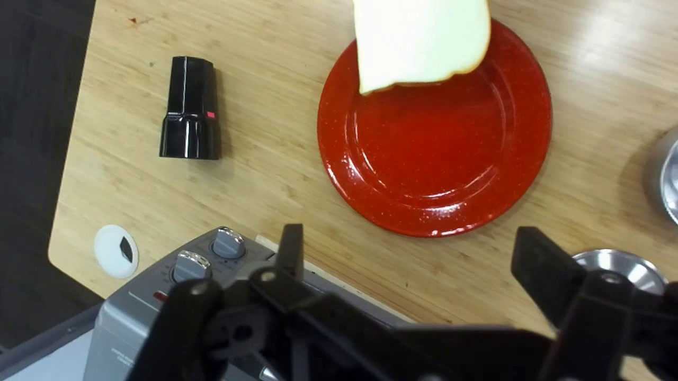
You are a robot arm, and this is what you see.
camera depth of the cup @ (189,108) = 49.7 centimeters
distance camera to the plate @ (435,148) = 45.7 centimeters
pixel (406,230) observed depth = 46.2 centimeters
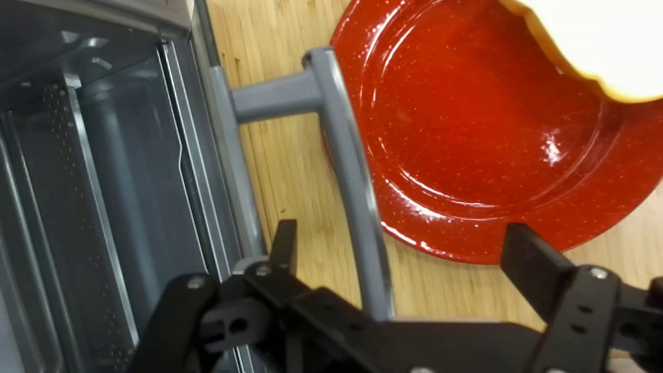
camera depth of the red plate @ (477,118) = 30.2 centimeters
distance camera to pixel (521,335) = 9.1 centimeters
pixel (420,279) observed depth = 33.4 centimeters
